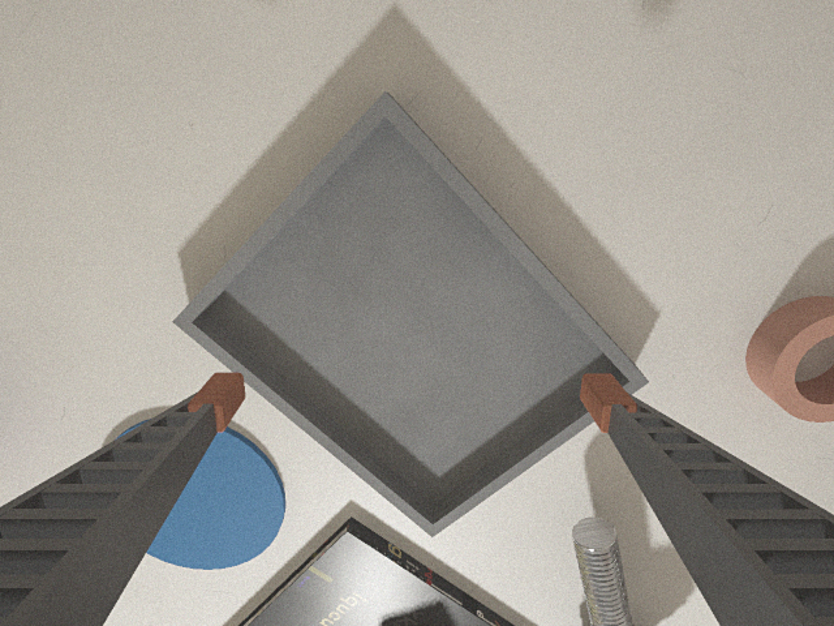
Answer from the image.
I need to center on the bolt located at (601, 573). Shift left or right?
Right.

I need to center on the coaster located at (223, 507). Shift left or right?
Left.

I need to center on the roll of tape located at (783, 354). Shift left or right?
Right.

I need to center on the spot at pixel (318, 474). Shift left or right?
Left.

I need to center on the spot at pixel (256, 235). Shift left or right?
Left.

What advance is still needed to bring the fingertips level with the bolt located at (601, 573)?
37 millimeters.

